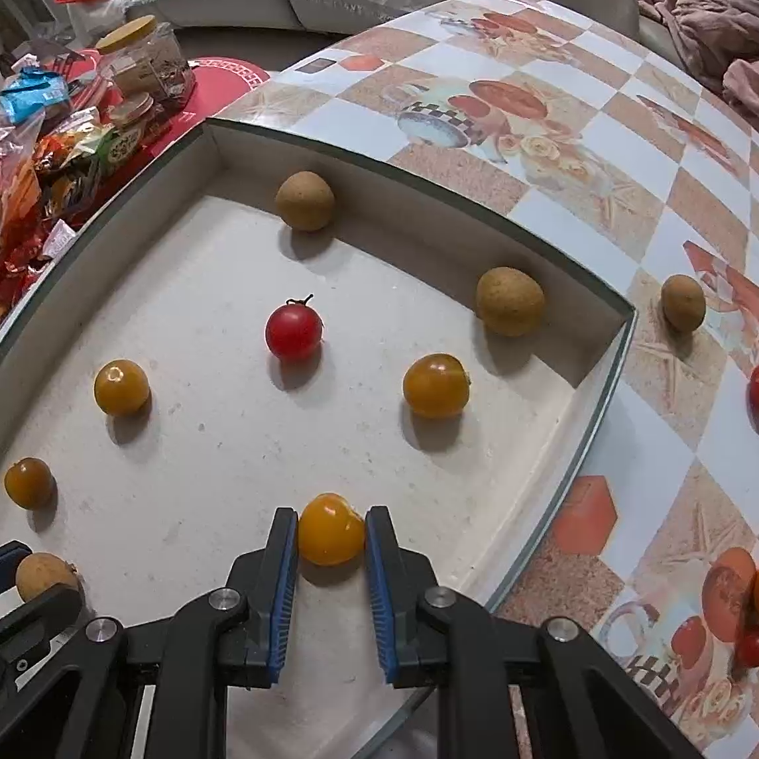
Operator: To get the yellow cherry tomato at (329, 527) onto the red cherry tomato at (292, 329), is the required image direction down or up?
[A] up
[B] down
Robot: [A]
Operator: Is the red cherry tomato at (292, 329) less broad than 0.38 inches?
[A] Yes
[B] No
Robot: [B]
